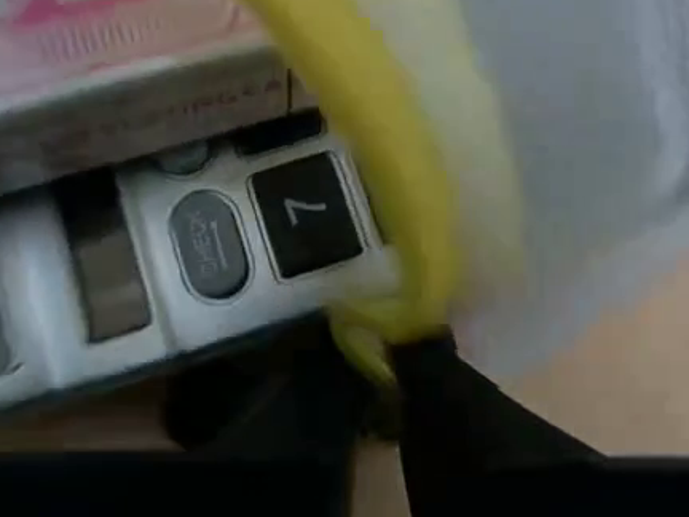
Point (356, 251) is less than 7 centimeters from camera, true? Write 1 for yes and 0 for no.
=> 0
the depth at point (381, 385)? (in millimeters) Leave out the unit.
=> 91
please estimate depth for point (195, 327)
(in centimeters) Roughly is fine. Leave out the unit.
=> 9
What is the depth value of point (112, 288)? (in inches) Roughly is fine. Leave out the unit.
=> 3
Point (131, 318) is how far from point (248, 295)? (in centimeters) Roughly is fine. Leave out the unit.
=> 2
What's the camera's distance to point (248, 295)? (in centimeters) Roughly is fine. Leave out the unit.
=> 9
